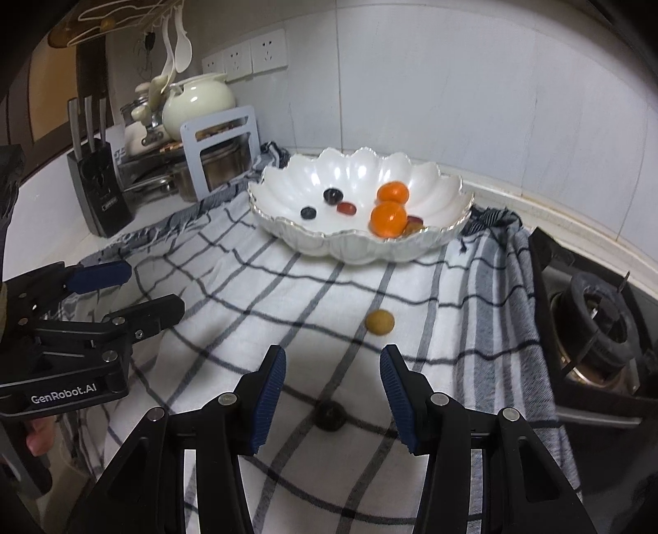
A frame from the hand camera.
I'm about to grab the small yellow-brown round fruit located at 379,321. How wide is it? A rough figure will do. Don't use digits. twenty-four millimetres
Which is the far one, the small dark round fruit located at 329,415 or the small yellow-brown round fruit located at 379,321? the small yellow-brown round fruit
